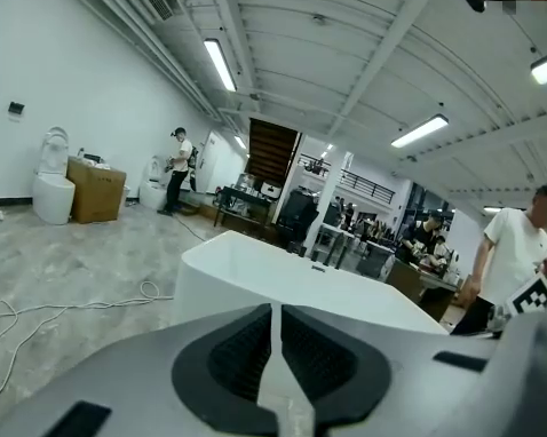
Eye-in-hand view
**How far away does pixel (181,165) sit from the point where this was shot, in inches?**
It's about 119.8 inches away.

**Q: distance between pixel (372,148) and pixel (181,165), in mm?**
Roughly 4290 millimetres.

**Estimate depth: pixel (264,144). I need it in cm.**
486.2 centimetres from the camera.

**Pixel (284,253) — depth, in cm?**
Estimated at 126.9 centimetres.

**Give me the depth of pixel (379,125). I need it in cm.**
Roughly 276.3 centimetres from the viewpoint.

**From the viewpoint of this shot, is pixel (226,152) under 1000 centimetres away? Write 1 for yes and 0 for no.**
1

